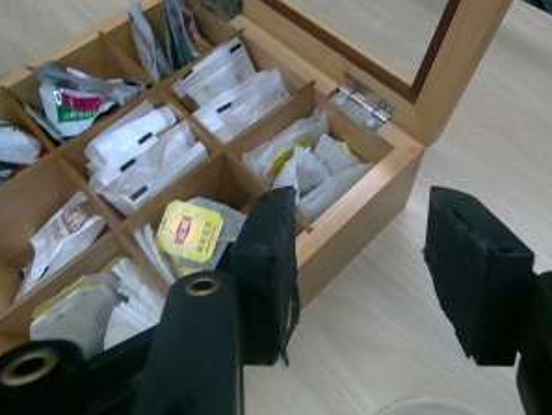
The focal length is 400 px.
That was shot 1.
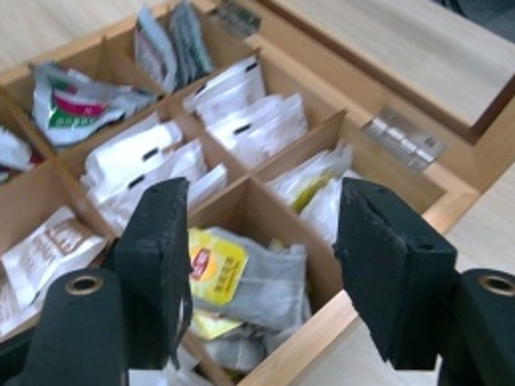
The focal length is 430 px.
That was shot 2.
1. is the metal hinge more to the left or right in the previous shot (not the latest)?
right
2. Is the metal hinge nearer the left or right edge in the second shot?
right
